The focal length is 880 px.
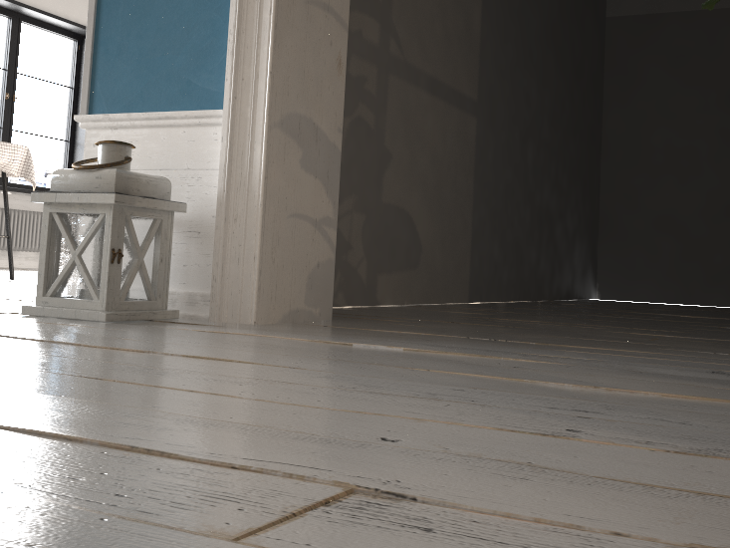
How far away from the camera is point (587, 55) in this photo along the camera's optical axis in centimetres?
737

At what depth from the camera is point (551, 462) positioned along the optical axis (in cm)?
81

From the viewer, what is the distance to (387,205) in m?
4.10

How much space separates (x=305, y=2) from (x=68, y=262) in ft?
3.26

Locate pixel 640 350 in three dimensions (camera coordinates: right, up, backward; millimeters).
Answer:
(677, -187, -2154)

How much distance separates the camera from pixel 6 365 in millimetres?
1321

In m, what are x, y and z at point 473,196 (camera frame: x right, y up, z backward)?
(0.63, 0.45, -5.08)

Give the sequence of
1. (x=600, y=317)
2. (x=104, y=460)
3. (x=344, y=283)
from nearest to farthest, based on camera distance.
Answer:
(x=104, y=460) → (x=344, y=283) → (x=600, y=317)

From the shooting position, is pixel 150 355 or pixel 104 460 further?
pixel 150 355

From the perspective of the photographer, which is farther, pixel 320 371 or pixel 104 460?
pixel 320 371

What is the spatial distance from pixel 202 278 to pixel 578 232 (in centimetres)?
527

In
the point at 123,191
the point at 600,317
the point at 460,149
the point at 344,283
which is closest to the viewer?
the point at 123,191

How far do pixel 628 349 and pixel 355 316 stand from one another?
1158 millimetres

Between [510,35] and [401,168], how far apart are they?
73.1 inches

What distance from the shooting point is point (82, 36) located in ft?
32.0

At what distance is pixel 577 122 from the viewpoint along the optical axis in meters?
7.14

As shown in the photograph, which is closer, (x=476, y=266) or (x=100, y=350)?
(x=100, y=350)

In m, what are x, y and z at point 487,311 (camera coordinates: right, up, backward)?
(0.57, -0.17, -4.08)

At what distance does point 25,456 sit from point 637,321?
340 centimetres

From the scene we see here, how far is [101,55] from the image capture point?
2.74 meters

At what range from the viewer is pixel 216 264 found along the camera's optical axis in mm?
2448

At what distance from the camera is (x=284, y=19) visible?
8.07 ft

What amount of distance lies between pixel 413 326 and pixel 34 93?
49229 mm
